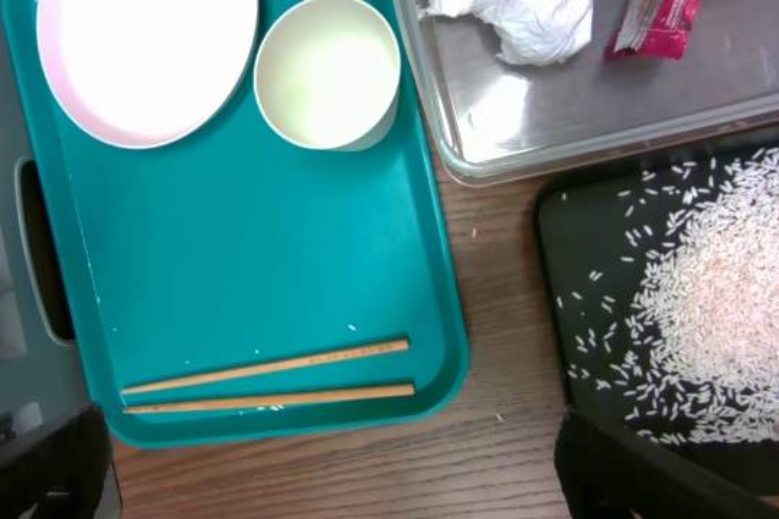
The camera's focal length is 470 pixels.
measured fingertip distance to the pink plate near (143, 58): 0.351 m
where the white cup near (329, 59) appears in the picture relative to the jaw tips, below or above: above
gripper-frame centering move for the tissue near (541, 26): 0.112 m to the right; 0.080 m up
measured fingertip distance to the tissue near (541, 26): 0.248 m
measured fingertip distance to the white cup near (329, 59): 0.199 m
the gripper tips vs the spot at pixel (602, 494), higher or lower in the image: higher
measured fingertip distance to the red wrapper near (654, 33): 0.254 m
